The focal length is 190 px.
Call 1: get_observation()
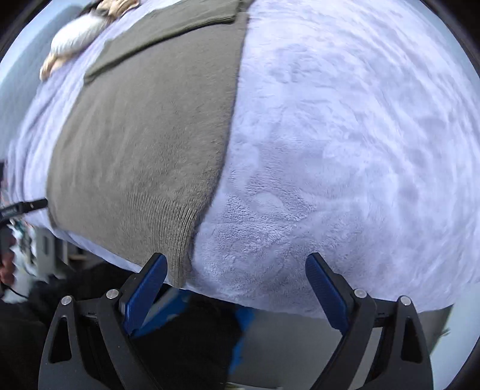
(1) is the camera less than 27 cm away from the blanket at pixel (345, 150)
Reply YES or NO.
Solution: YES.
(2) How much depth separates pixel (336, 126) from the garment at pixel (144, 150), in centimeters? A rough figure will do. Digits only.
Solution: 4
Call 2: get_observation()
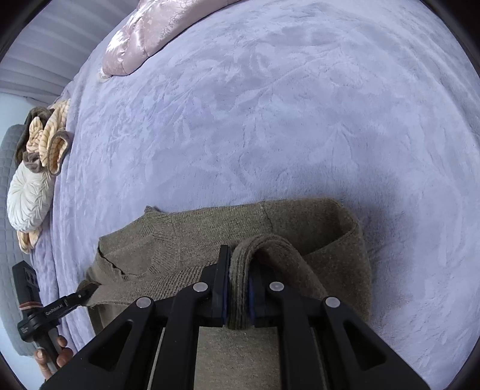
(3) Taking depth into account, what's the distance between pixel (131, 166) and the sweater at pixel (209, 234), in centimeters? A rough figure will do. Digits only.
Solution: 15
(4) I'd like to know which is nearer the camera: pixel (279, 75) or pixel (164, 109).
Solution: pixel (279, 75)
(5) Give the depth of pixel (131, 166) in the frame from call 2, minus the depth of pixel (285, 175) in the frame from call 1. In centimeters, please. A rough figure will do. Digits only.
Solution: 6
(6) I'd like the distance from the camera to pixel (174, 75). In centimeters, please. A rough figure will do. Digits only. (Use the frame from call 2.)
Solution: 18
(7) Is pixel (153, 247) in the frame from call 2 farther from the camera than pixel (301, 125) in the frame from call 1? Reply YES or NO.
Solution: YES.
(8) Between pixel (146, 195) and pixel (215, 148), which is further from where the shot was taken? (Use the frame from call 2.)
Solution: pixel (146, 195)
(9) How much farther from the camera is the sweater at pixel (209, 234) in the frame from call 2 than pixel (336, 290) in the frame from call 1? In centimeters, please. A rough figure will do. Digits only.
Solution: 6
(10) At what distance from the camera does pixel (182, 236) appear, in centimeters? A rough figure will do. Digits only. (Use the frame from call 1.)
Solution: 14
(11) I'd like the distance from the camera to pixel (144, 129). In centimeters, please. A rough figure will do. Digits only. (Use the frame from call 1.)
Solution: 16
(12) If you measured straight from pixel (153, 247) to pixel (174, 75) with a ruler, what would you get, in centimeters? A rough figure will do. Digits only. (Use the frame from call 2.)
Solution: 21
